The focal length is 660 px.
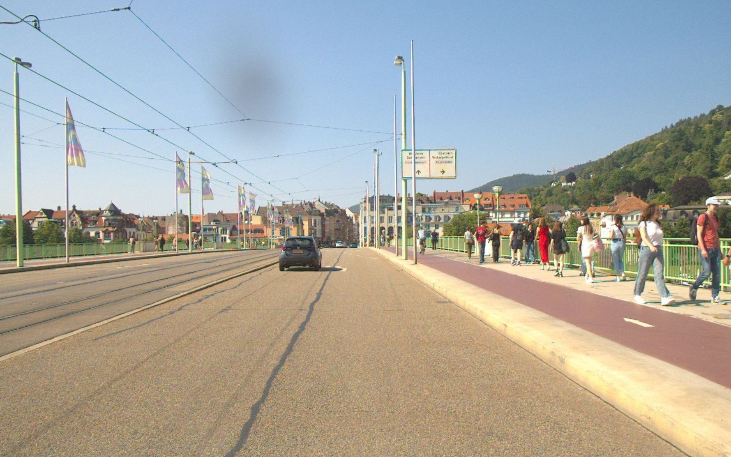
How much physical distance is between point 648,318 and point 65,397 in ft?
25.6

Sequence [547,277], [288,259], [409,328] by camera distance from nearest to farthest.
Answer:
[409,328] → [547,277] → [288,259]

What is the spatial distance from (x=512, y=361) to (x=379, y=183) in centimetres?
6160

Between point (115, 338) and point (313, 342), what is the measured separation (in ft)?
9.40

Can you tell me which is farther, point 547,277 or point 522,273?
point 522,273

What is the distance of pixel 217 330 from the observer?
10349mm

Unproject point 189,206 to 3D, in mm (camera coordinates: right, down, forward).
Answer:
(-19723, -2395, 74451)

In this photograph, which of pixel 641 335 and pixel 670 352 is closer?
pixel 670 352

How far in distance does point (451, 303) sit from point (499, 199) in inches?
812

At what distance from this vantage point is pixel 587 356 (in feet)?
23.3

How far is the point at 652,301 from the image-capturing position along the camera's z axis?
11.6 meters

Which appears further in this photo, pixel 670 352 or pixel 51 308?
pixel 51 308

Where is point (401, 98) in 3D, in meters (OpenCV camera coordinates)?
(2.01, -6.87, 36.84)

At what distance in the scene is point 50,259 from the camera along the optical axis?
44.5 m

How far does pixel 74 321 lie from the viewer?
11228mm

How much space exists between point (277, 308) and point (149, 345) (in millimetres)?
4448

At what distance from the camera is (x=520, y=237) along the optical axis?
25621mm

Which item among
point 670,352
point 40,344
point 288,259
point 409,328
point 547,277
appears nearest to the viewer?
point 670,352

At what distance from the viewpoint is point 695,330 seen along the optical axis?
28.1ft

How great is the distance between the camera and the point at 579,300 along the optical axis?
12232 mm

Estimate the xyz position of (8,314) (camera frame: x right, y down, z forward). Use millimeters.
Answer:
(-6769, 1547, 12672)

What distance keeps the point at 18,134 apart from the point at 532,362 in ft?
117

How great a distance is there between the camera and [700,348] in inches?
288
